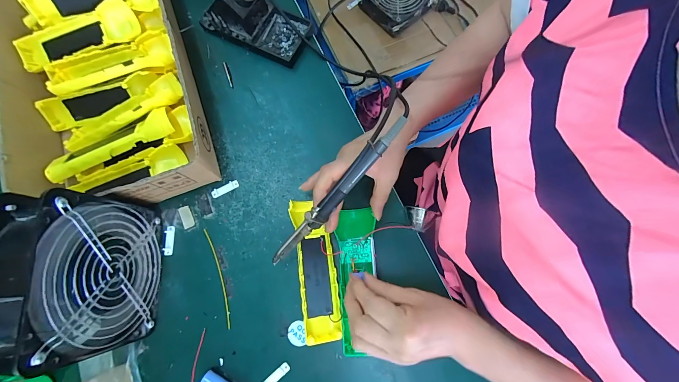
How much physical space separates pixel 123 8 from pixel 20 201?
0.288 metres

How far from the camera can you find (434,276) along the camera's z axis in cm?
35.4

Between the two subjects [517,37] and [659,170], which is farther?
[517,37]

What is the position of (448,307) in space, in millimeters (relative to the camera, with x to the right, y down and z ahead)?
(100, 107, 267)

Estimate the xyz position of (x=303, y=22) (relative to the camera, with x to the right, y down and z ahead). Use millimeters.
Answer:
(-54, -252, 431)

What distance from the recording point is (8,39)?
39.3 centimetres

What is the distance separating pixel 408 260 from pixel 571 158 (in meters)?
0.224

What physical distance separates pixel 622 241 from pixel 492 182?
84mm

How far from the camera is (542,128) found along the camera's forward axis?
0.200 metres

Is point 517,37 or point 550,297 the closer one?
point 550,297

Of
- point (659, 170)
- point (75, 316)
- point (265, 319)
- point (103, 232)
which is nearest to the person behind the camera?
point (659, 170)

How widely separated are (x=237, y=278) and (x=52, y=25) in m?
0.439

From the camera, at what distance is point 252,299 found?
35.6 centimetres

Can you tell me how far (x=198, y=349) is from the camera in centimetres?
34.7

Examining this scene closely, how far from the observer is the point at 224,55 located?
0.443 m

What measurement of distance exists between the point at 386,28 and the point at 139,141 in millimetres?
534

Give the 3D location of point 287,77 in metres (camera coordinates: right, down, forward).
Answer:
(-0.075, -0.166, 0.422)

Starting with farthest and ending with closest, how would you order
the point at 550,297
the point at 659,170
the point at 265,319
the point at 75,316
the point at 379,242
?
the point at 379,242
the point at 265,319
the point at 75,316
the point at 550,297
the point at 659,170

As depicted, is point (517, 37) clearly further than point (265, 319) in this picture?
No

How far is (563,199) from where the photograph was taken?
0.612 feet

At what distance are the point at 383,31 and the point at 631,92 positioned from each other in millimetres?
567

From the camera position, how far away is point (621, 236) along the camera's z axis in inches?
6.34

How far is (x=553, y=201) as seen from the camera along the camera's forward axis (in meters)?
0.191
